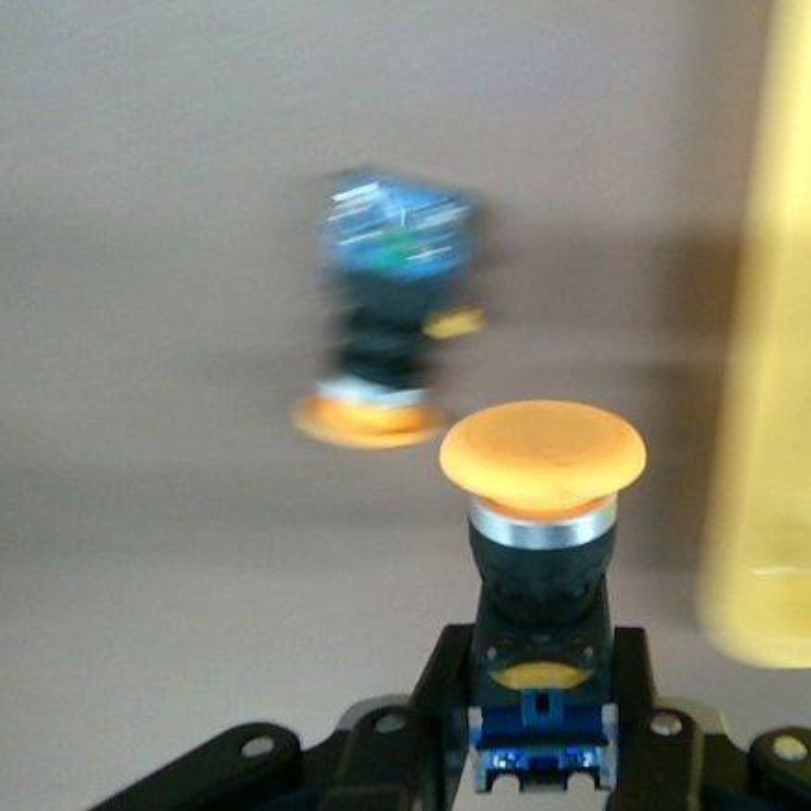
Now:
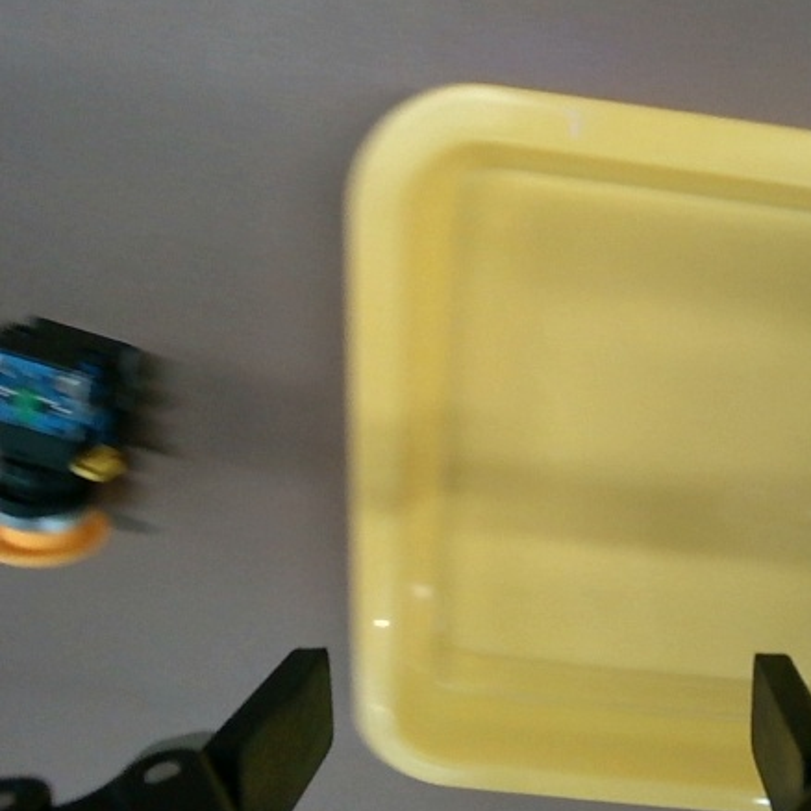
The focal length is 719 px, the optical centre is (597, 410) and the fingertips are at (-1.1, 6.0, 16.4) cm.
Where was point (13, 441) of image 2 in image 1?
[369, 297]
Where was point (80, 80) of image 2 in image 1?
out of view
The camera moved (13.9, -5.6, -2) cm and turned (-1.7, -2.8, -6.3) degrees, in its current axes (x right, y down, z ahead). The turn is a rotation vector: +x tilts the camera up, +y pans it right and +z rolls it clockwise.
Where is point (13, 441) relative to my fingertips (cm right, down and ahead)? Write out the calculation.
Same point in image 1: (369, 297)
Lens distortion: small
Without the rotation = (369, 297) rotated by (1.7, 2.8, 6.3) degrees = (421, 254)
Disparity in x = 421 - 13 = 408 px
Pixels from centre = 421 - 597 = -176 px
Depth = (focal length * move right - pixels from centre * move ahead) / disparity = (719 * 13.9 - (-176) * (-2)) / 408 = (9994.1 - 352) / 408 = 9642.1 / 408 = 23.6 cm
Right of the camera ≈ -19.4 cm
Down from the camera ≈ 1.0 cm
From the fingertips = (right, down, depth) - fingertips = (-19.4, 1.0, 23.6) - (-1.1, 6.0, 16.4) = (-18.3, -5.0, 7.2) cm
Between the fingers? no
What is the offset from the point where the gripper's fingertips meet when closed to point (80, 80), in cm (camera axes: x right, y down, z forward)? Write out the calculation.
Same point in image 1: out of view, so can't triangulate
Estimated depth ≈ 21.0 cm
Right of the camera ≈ -15.3 cm
Down from the camera ≈ -9.8 cm
From the fingertips = (right, down, depth) - fingertips = (-15.3, -9.8, 21.0) - (-1.1, 6.0, 16.4) = (-14.2, -15.8, 4.6) cm
Between the fingers? no
